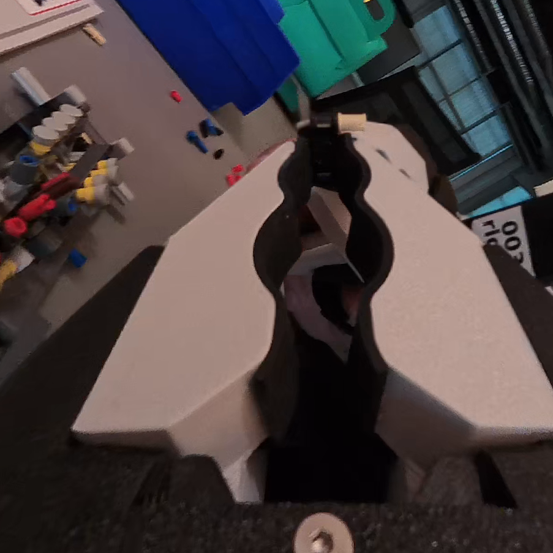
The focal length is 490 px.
<question>Hey, which is nearer the camera, point (14, 408) or point (304, 166)?</question>
<answer>point (14, 408)</answer>
<question>Between point (29, 86) and point (300, 498), which is further from where the shot was taken?</question>
<answer>point (300, 498)</answer>
<question>What's the distance to point (308, 263) from the camera position? Measure in millimeters.</question>
<answer>about 192 mm</answer>
<question>How far does point (179, 371) lie from the point of view of this shot? Measure in millimeters.</question>
<answer>about 77 mm</answer>
<question>What's the depth of point (141, 305) in this frame? Measure in millimeters.</question>
<answer>about 87 mm</answer>
